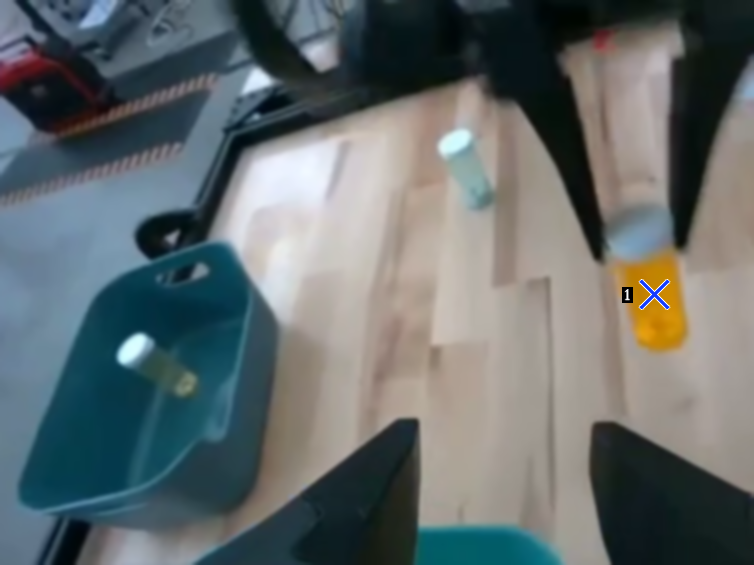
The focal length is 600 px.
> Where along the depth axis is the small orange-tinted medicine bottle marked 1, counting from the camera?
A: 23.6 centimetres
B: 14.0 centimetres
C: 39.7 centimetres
A
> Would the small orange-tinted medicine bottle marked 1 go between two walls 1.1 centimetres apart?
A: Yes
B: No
B
